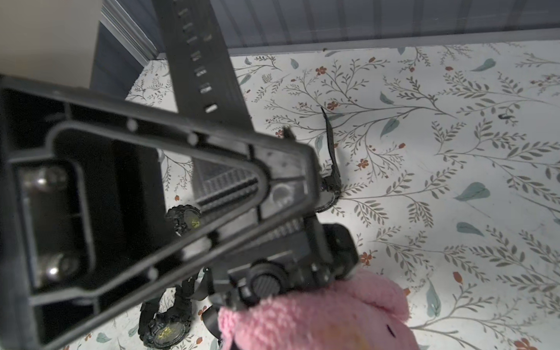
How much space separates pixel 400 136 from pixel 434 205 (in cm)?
9.5

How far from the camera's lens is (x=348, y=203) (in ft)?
1.114

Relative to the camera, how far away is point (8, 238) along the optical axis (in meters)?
0.061

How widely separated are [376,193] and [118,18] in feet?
2.339

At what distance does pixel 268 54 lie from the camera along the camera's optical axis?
51.9 centimetres

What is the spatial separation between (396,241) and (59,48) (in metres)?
0.320

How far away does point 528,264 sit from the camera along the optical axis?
259 mm

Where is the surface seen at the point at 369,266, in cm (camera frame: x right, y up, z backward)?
(9.9, -9.6, -30.1)

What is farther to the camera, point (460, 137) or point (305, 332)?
point (460, 137)

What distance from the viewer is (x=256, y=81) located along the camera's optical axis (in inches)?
19.58

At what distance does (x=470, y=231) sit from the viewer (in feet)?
0.932

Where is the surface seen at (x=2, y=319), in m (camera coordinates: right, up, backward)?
(-0.070, -0.034, -0.062)

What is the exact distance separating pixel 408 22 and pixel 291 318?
0.485m

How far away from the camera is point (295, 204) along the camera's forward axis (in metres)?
0.068

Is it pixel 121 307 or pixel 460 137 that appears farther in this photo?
pixel 460 137

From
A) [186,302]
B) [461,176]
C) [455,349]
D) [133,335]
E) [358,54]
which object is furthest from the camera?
[358,54]

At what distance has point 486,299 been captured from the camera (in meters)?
0.257

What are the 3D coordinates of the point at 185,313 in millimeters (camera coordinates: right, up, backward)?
(-120, -162, -321)

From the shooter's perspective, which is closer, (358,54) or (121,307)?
(121,307)

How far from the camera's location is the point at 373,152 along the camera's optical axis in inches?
14.05

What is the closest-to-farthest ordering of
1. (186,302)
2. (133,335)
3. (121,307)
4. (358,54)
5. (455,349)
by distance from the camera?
1. (121,307)
2. (455,349)
3. (186,302)
4. (133,335)
5. (358,54)

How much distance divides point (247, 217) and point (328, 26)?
0.499m

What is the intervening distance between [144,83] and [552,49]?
29.32 inches
